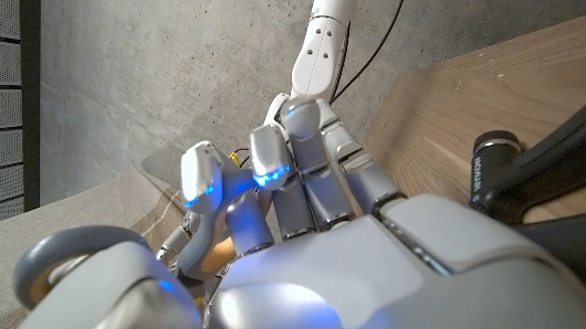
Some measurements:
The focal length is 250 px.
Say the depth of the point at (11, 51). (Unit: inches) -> around 38.6 inches
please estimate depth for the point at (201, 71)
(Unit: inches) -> around 37.5 inches
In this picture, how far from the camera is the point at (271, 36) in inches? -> around 34.6 inches
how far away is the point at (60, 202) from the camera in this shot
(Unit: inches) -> around 29.0 inches
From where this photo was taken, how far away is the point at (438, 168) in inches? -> around 10.9 inches
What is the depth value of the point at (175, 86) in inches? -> around 39.0 inches
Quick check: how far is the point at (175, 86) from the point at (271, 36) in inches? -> around 17.6 inches
